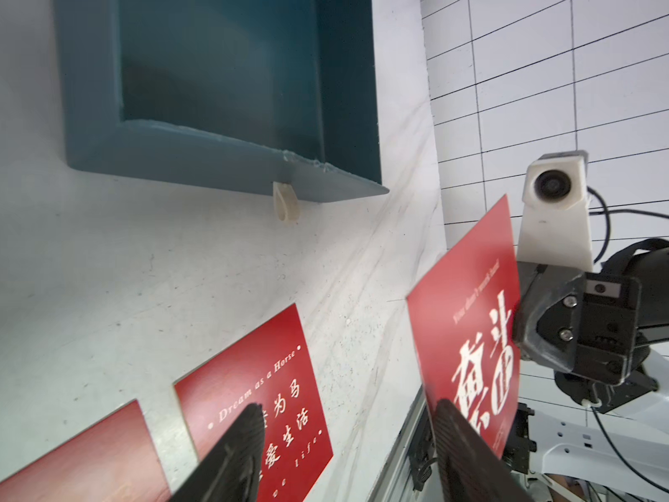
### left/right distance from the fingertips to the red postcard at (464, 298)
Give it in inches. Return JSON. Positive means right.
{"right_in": 1.9}

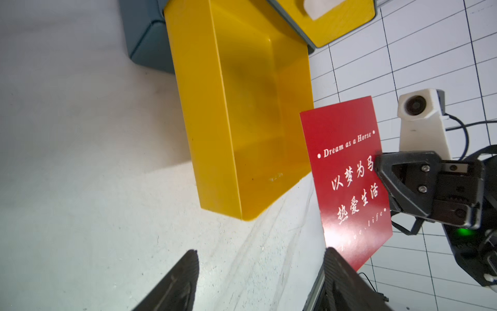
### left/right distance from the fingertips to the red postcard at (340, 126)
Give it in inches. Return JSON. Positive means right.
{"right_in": 2.7}

